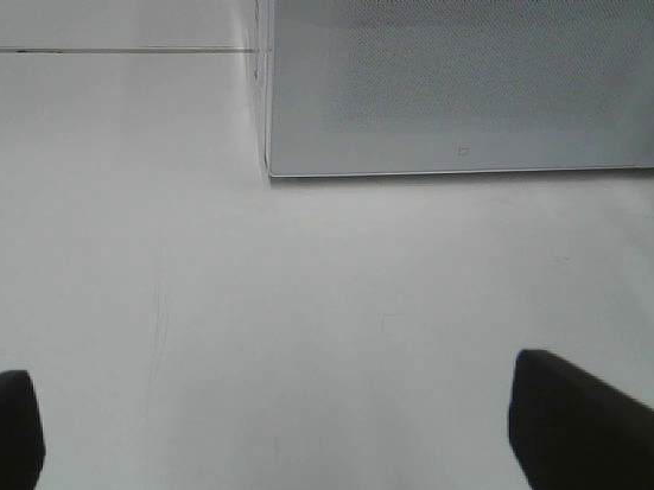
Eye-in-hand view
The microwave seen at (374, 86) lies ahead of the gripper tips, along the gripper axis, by 14.8 inches.
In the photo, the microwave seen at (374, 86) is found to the right of the gripper.
